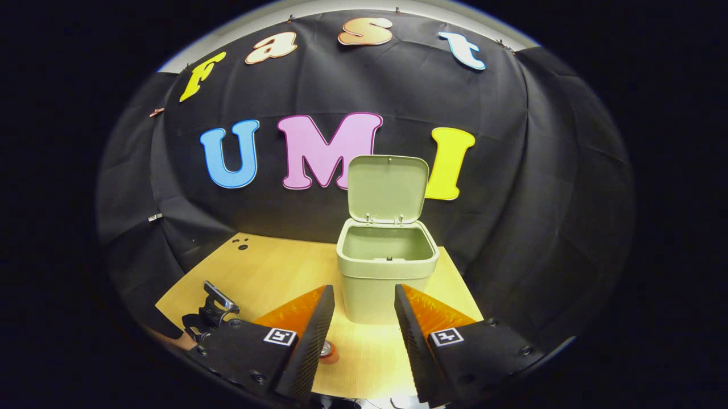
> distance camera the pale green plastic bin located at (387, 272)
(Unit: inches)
The pale green plastic bin located at (387, 272) lies at roughly 12 inches from the camera.
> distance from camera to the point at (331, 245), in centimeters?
The camera sees the point at (331, 245) at a depth of 82 centimeters.
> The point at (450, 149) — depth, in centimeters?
From where the picture was taken, the point at (450, 149) is about 52 centimeters away.
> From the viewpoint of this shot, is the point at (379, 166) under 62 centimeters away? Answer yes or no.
yes
